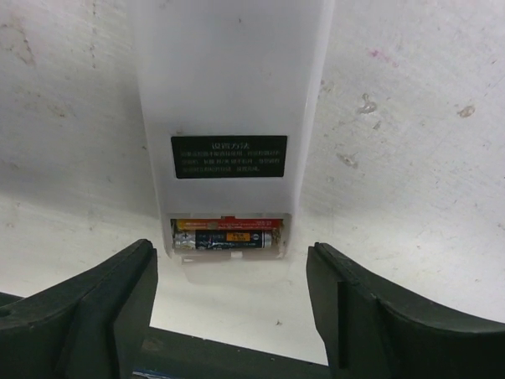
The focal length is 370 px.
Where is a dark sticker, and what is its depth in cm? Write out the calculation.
Position in the image: (213, 157)
Opposite edges: (174, 157), (285, 157)
Size in the image = 285 − 174 = 111 px
Real size ≈ 3.7 cm
Depth = focal length × real size / size in the image = 370 × 3.7 / 111 = 12.3 cm
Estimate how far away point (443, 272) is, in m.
0.20
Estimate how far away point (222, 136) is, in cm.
11.6
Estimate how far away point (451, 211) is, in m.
0.17
